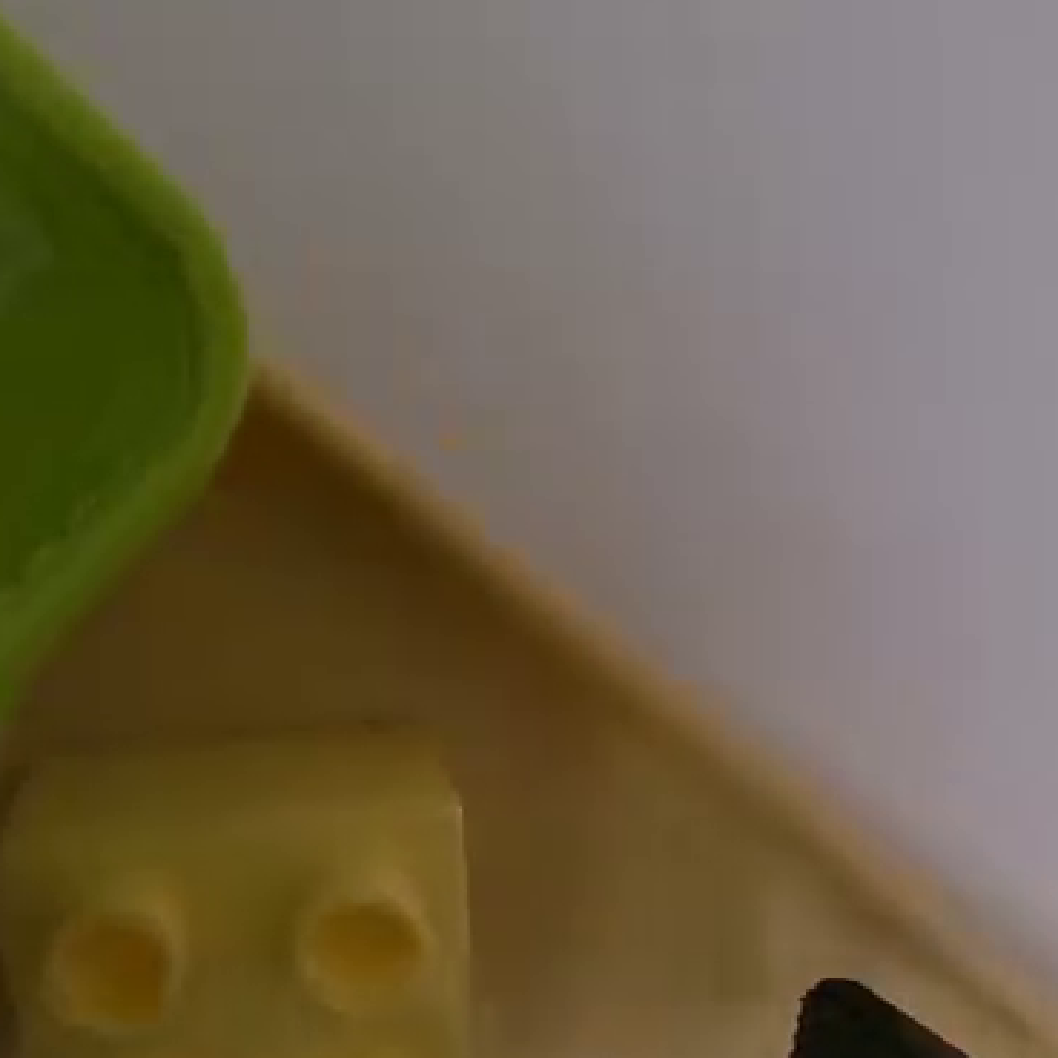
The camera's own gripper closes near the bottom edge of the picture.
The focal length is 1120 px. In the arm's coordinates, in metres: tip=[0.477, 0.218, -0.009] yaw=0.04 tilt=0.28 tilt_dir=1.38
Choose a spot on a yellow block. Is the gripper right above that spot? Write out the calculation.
Yellow block: pixel (248, 1010)
Going straight down, the gripper lands at: (377, 1050)
Offset right in the picture ≈ -0.010 m
Offset up in the picture ≈ 0.010 m
Picture right, in the arm's axes = (cos(yaw), sin(yaw)) = (cos(0.04), sin(0.04)) = (0.999, 0.040)
Picture up, in the arm's axes = (-sin(yaw), cos(yaw)) = (-0.040, 0.999)
Move = offset right × picture right + offset up × picture up = -0.010 × (0.999, 0.040) + 0.010 × (-0.040, 0.999) = (-0.010, 0.010) m
New position = tip + move = (0.477, 0.218) + (-0.010, 0.010) = (0.467, 0.228) m
Distance to move = √((-0.010)² + 0.010²) = 0.014 m
Lined up (within 0.02 m)? 0.014 < 0.02, so yes
